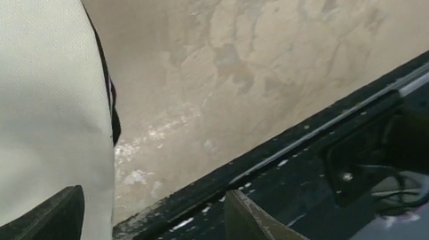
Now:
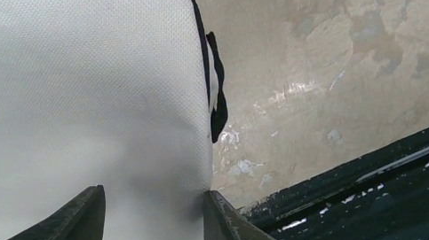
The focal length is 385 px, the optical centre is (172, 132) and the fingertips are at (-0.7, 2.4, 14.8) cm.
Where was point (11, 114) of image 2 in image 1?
out of view
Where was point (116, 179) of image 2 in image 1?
[31, 185]
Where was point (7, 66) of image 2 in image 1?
out of view
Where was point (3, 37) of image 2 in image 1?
out of view
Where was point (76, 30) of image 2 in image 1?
out of view
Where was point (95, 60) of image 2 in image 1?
[12, 79]
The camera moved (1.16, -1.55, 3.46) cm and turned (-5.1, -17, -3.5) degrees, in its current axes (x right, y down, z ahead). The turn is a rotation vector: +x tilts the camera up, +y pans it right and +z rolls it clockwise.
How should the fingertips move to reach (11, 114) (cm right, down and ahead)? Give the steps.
Match in image 1: out of view, so can't triangulate
Depth by eye ~ 17.4 cm
Right of the camera = (x - centre x) * depth / focal length = (11 - 172) * 17.4 / 385 = -7.3 cm
Down from the camera = (y - centre y) * depth / focal length = (114 - 132) * 17.4 / 385 = -0.8 cm
Offset = (right, down, depth) - fingertips = (-7.3, -0.8, 17.4) - (-0.7, 2.4, 14.8) = (-6.6, -3.2, 2.6) cm
Is that point where the fingertips would close? no
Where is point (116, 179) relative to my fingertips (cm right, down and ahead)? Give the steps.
Match in image 1: (31, 185)
Lens distortion: small
With the camera's turn undone = (31, 185) rotated by (5.1, 17, 3.5) degrees = (150, 143)
Shift in y = 143 - 179 = -36 px
Pixels from centre = 143 - 132 = 11 px
Depth = (focal length * move down - pixels from centre * move ahead) / shift = (385 * (-1.55) - 11 * 3.46) / (-36) = (-596.75 - 38.06) / (-36) = -634.81 / (-36) = 17.6 cm
Right of the camera = (x - centre x) * depth / focal length = (116 - 172) * 17.6 / 385 = -2.6 cm
Down from the camera = (y - centre y) * depth / focal length = (179 - 132) * 17.6 / 385 = 2.1 cm
Offset = (right, down, depth) - fingertips = (-2.6, 2.1, 17.6) - (-0.7, 2.4, 14.8) = (-1.9, -0.3, 2.8) cm
Is that point where the fingertips would close? no
